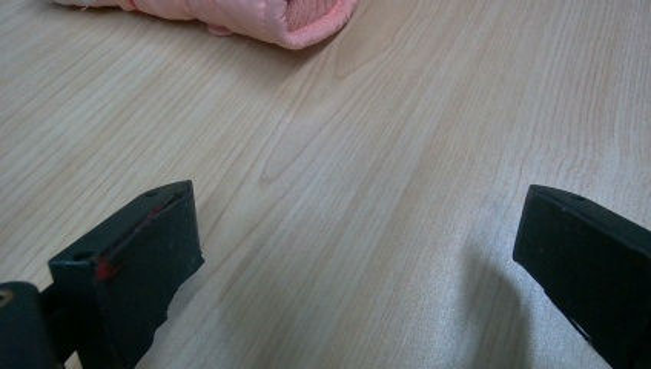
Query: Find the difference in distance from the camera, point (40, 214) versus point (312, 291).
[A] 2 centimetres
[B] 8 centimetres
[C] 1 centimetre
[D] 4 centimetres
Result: A
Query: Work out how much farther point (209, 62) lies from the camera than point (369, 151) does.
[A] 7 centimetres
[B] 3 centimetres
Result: B
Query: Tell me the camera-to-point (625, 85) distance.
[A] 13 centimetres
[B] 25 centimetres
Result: A
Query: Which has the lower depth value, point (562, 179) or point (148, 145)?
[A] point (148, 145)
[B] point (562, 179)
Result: B
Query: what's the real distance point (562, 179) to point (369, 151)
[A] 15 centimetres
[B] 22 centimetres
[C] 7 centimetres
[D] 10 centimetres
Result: C
